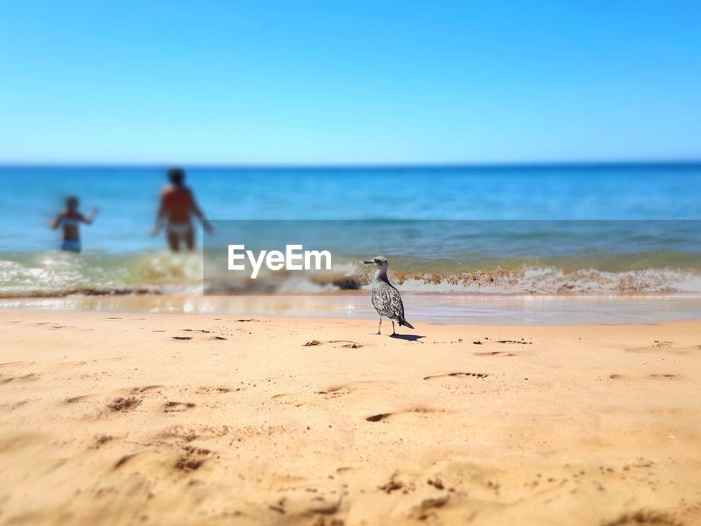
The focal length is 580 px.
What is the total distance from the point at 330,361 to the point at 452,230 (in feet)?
50.4

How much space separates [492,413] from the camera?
3.61 m

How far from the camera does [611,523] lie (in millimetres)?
2414

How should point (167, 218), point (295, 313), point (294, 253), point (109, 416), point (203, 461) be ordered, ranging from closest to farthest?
1. point (203, 461)
2. point (109, 416)
3. point (295, 313)
4. point (167, 218)
5. point (294, 253)

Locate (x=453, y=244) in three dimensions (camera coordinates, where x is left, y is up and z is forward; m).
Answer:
(-2.91, 0.53, 16.47)

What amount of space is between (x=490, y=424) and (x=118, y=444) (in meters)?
2.04

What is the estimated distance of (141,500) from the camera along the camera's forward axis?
2.43 m

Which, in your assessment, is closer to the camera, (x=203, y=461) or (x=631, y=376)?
(x=203, y=461)

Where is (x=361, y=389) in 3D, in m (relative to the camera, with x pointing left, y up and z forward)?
(-0.08, -0.88, 4.06)

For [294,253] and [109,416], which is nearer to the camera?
[109,416]

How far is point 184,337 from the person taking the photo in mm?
5820

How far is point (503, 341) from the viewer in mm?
6071

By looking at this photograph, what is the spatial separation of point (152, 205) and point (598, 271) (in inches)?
902

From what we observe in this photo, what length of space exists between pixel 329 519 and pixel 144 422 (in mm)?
1377

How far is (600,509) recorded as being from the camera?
8.19 ft

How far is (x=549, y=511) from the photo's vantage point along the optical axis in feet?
8.15

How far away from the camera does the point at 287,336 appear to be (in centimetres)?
611

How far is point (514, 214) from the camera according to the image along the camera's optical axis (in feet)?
86.0

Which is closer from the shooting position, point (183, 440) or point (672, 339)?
point (183, 440)

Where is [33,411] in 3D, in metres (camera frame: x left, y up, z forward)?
(1.80, -0.84, 3.27)

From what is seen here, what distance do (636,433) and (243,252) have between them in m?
12.6

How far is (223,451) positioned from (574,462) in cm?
175

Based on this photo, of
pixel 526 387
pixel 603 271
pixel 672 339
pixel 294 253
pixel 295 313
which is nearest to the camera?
pixel 526 387
